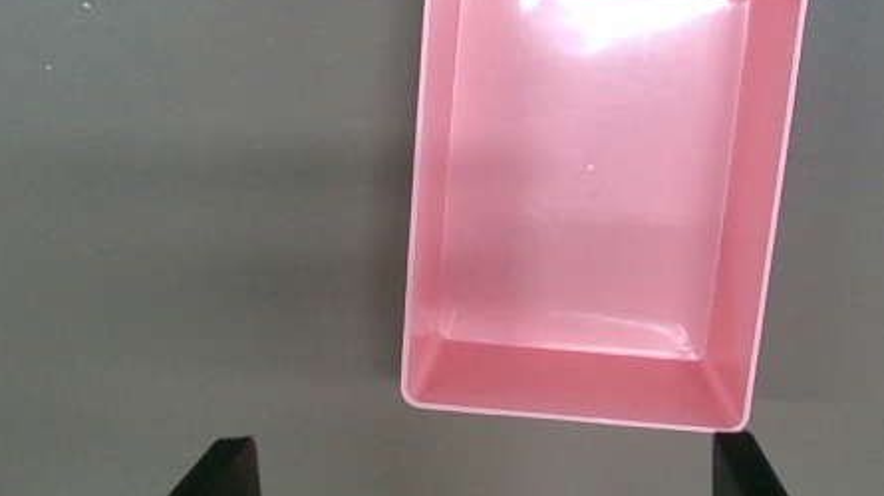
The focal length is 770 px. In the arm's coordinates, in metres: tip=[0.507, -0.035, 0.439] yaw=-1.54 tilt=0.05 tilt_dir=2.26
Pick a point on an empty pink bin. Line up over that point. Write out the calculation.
Empty pink bin: at (573, 391)
Spot straight below the gripper: (539, 162)
Gap right in the picture ≈ 0.025 m
Gap up in the picture ≈ -0.161 m
Picture right, in the arm's axes = (cos(yaw), sin(yaw)) = (cos(-1.54), sin(-1.54)) = (0.031, -1.000)
Picture up, in the arm's axes = (-sin(yaw), cos(yaw)) = (1.000, 0.031)
Move = gap right × picture right + gap up × picture up = 0.025 × (0.031, -1.000) + (-0.161) × (1.000, 0.031) = (-0.160, -0.030) m
Goal = tip + move = (0.507, -0.035) + (-0.160, -0.030) = (0.347, -0.065) m
Distance to move = √((-0.160)² + (-0.030)²) = 0.163 m
Already lined up (within 0.02 m)? 0.163 ≥ 0.02, so no
